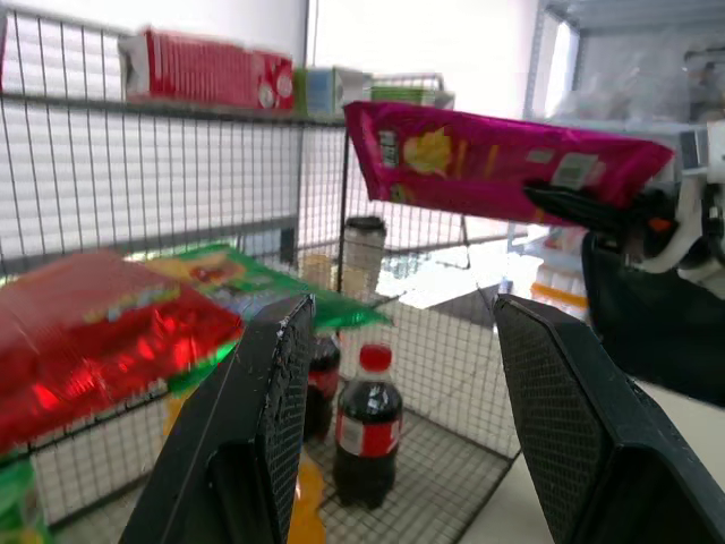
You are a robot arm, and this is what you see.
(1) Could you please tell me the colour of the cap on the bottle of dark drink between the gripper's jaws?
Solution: Red
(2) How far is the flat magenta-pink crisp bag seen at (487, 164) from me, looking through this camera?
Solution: 35 cm.
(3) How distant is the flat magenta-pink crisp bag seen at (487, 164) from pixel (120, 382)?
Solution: 29 cm.
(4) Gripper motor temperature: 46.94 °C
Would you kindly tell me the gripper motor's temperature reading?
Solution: The gripper motor temperature reads 46.94 °C.
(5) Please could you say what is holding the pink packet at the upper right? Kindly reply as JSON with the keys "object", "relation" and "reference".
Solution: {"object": "pink packet", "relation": "held by", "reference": "another robot gripper"}
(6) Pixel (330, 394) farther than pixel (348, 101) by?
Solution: 8 cm.
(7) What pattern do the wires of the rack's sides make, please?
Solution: A grid of crossing wires
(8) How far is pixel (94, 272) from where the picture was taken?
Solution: 24 cm.
